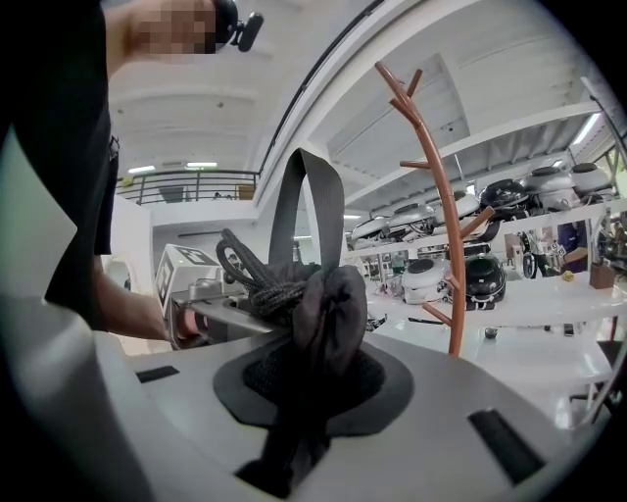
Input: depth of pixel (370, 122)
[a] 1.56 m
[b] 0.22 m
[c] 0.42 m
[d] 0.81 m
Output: a
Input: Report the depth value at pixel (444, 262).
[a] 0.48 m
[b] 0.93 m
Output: b
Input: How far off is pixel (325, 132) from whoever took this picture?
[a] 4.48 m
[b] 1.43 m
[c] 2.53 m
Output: b
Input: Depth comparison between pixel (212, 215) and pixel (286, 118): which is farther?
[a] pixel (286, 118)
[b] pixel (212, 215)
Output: b
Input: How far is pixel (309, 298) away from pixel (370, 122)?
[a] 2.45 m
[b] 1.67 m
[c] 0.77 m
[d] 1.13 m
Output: a
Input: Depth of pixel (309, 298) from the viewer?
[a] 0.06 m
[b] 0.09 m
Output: b
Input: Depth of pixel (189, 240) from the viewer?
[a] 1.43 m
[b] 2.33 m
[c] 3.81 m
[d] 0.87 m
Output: c
